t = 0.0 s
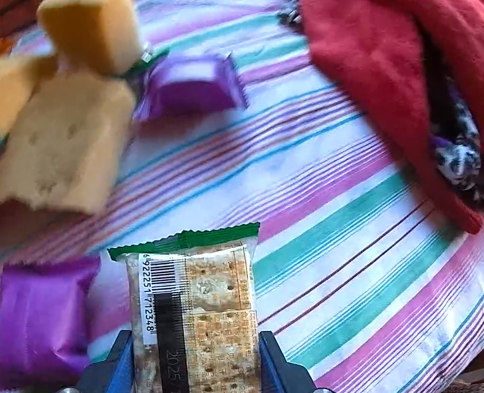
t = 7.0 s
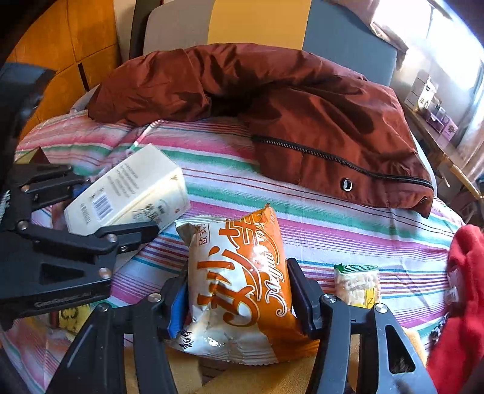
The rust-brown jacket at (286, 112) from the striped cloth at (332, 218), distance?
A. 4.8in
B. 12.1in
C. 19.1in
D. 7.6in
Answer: A
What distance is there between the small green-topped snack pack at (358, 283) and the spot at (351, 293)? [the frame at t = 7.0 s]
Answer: 0.5in
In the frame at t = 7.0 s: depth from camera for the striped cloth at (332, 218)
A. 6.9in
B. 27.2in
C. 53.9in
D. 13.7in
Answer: A
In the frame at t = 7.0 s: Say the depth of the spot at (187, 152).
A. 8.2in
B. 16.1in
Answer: A
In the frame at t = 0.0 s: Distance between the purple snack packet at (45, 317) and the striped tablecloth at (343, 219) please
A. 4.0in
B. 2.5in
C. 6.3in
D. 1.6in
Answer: C
